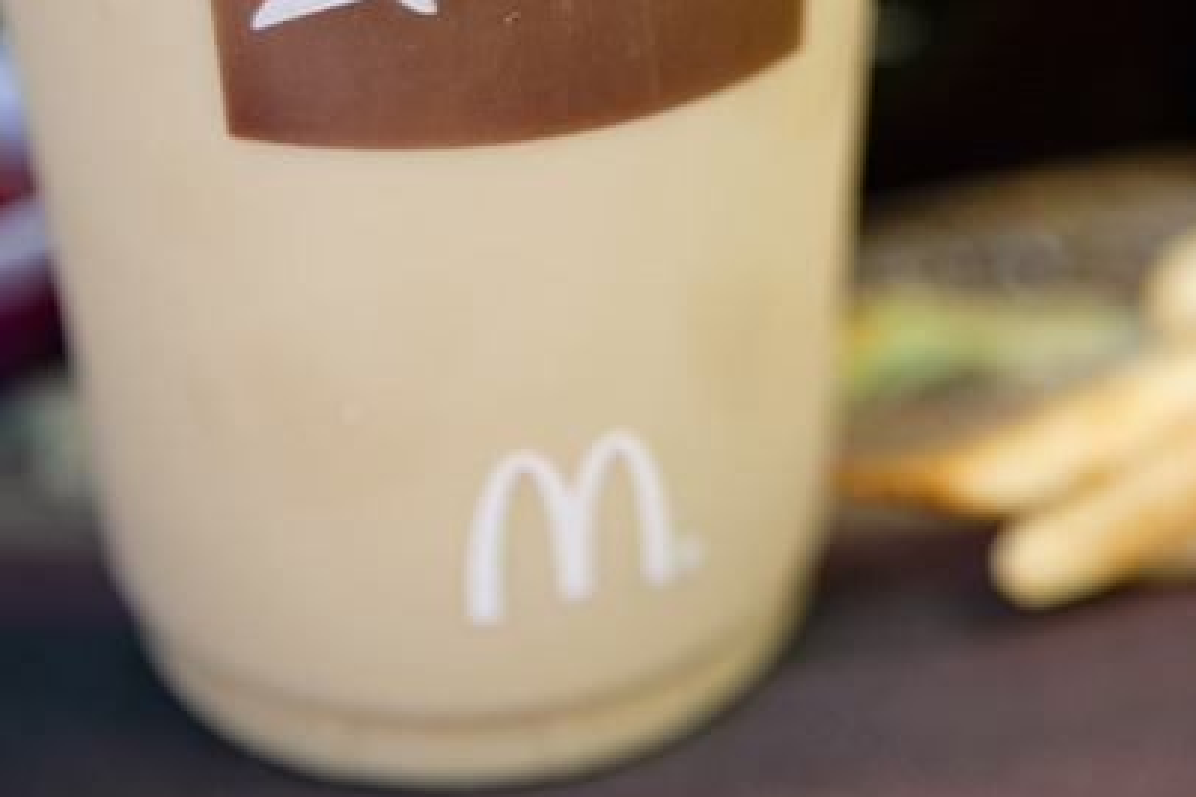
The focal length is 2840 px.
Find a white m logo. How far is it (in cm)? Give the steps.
Pixel: (569, 521)
Endpoints: (468, 563), (664, 489)
Apparent size = √((664 - 468)² + (563 - 489)²) = 210 px
Actual size ≈ 1.8 cm
Depth = focal length · actual size / apparent size = 2840 · 1.8 / 210 = 24.3 cm
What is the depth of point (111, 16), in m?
0.224
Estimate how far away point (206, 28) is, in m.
0.221
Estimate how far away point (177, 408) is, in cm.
24.3
